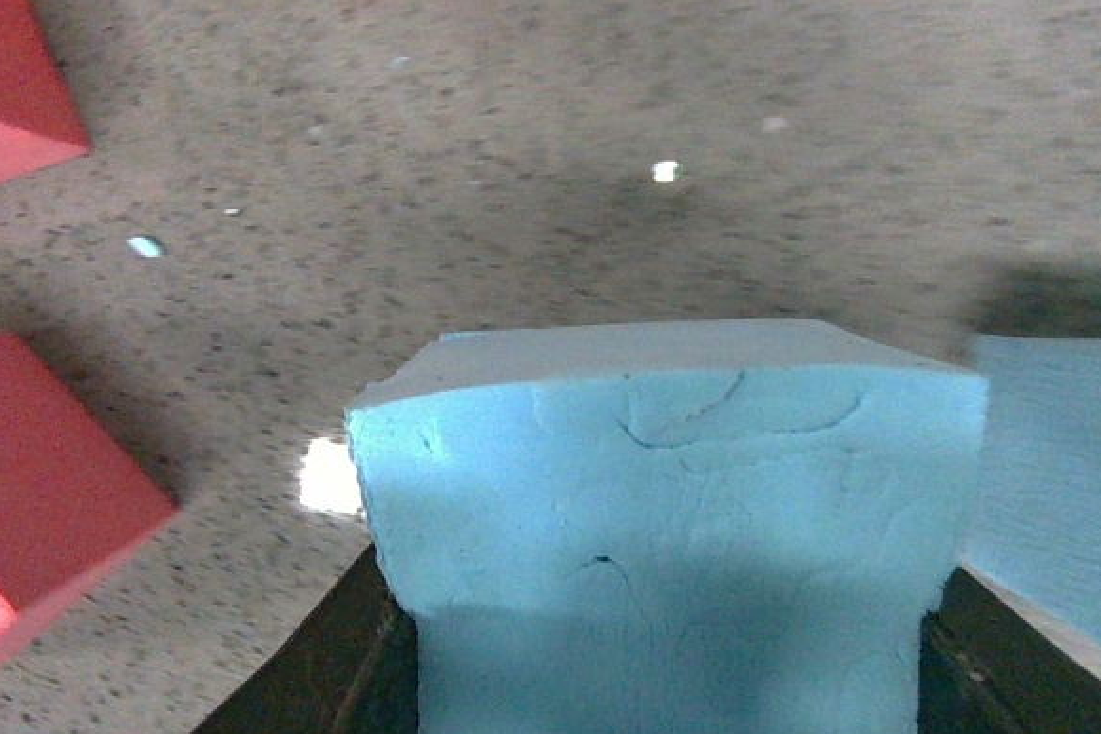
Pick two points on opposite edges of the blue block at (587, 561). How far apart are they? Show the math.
Actual size ≈ 5.6 cm
Endpoints: (381, 561), (953, 561)
Apparent size = 953 − 381 = 572 px
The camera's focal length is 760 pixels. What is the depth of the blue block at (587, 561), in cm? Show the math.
Depth = focal length × actual size / apparent size = 760 × 5.6 / 572 = 7.4 cm
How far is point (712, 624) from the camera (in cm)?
7.3
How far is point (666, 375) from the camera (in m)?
0.07
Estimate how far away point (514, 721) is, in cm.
7.5
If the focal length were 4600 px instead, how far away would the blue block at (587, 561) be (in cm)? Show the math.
Depth = focal length × actual size / apparent size = 4600 × 5.6 / 572 = 45.0 cm
